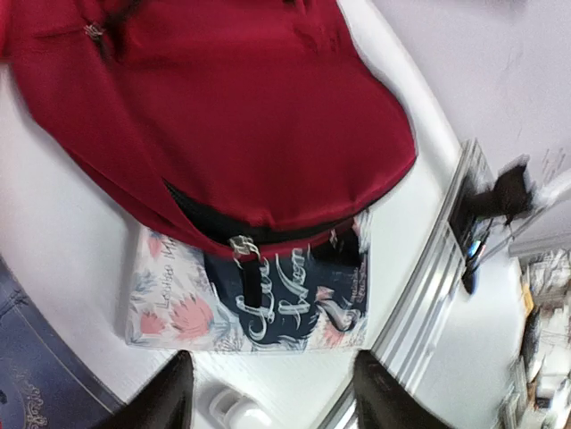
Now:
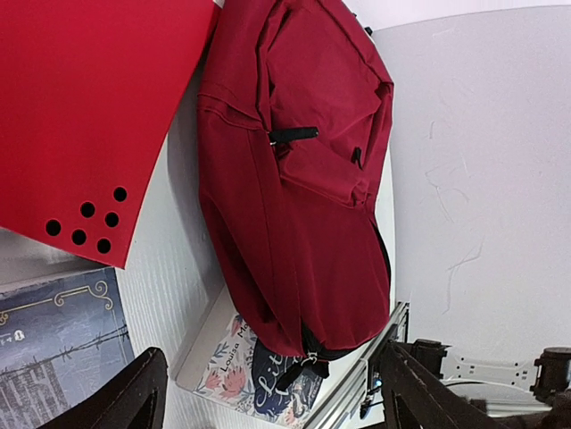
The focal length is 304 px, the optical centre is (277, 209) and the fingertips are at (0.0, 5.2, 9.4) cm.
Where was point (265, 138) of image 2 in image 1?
[84, 37]
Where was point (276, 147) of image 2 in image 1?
[110, 32]
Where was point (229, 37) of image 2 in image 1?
out of view
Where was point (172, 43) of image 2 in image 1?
out of view
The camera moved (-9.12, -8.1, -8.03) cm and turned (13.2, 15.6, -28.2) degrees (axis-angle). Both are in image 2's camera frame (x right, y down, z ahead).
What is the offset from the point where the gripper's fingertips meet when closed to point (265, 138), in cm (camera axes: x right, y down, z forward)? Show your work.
Match in image 1: (84, 37)
Lens distortion: too large to triangulate
Depth: about 22.1 cm
Right of the camera = (x - centre x) * depth / focal length = (265 - 277) * 22.1 / 304 = -0.9 cm
Down from the camera = (y - centre y) * depth / focal length = (138 - 209) * 22.1 / 304 = -5.2 cm
Offset = (right, down, depth) - fingertips = (-0.9, -5.2, 22.1) - (0.0, 5.2, 9.4) = (-0.9, -10.4, 12.7) cm
Between the fingers? no
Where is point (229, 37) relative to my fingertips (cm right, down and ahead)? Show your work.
Match in image 1: out of view, so can't triangulate
Depth: about 20.2 cm
Right of the camera: about -3.6 cm
Down from the camera: about -12.9 cm
Offset = (right, down, depth) - fingertips = (-3.6, -12.9, 20.2) - (0.0, 5.2, 9.4) = (-3.6, -18.1, 10.8) cm
Between the fingers? no
